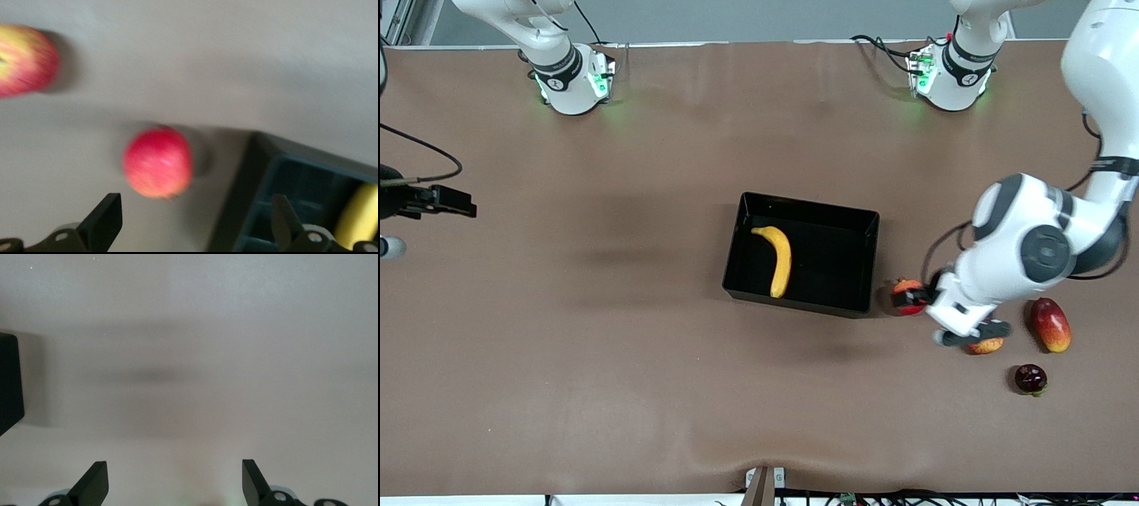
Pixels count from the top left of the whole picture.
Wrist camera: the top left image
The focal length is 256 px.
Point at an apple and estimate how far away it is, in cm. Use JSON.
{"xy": [24, 58], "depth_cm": 23.4}
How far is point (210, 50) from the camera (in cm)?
30.6
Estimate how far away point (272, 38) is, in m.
0.310
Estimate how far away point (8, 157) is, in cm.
31.3
